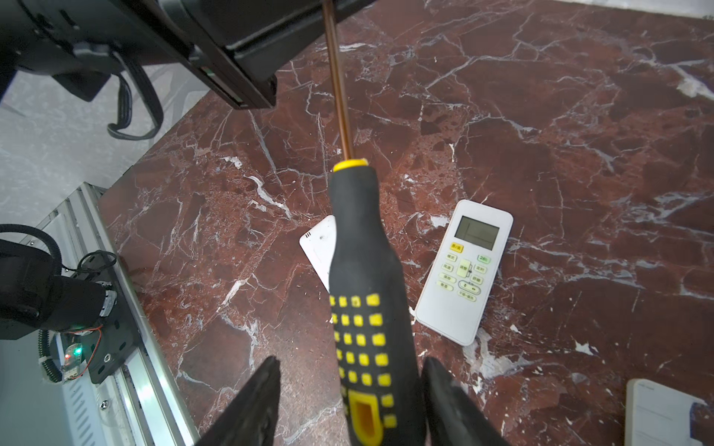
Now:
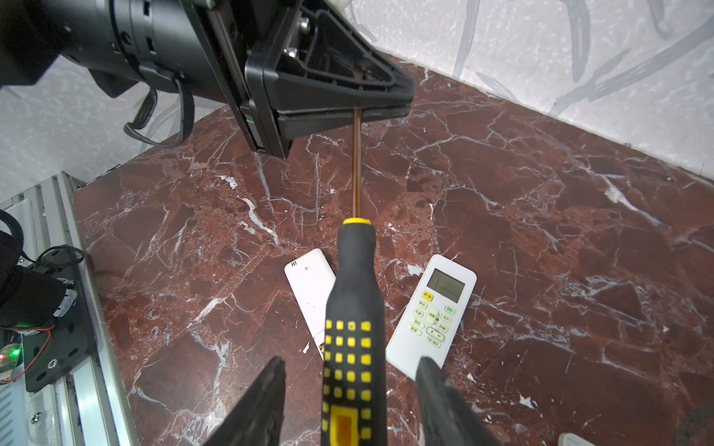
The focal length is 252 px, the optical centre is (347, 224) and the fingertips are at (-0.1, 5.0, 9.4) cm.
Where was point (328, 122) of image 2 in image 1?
[296, 38]
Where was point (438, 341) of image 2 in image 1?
[474, 294]
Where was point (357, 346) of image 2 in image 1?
[365, 325]
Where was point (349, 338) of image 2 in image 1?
[355, 316]
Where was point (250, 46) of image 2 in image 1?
out of view
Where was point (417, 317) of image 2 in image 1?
[447, 271]
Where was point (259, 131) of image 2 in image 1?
[226, 83]
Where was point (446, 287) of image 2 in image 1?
[477, 234]
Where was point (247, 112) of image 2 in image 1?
[200, 63]
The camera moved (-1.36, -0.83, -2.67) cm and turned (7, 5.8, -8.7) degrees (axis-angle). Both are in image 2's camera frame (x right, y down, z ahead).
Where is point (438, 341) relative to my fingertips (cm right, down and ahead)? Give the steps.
Match in image 1: (474, 294)
Lens distortion: small
With the camera's turn undone = (474, 294) rotated by (-7, -5.8, 8.7) degrees = (434, 341)
Shift in x = 434 - 438 = -4 px, too small to triangulate
Depth ~ 26.1 cm
Right of the camera ~ 9.5 cm
Down from the camera ~ 11.3 cm
From the fingertips = (right, down, depth) - fingertips = (9.5, 11.3, 26.1) - (-0.1, 5.0, 9.4) = (9.6, 6.3, 16.7) cm
Is that point where the fingertips would close? no
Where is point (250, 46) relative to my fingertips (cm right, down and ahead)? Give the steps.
Match in image 1: out of view, so can't triangulate
Depth ~ 12.2 cm
Right of the camera ~ -4.7 cm
Down from the camera ~ -8.1 cm
From the fingertips = (right, down, depth) - fingertips = (-4.7, -8.1, 12.2) - (-0.1, 5.0, 9.4) = (-4.6, -13.1, 2.8) cm
Is that point where the fingertips would close? no
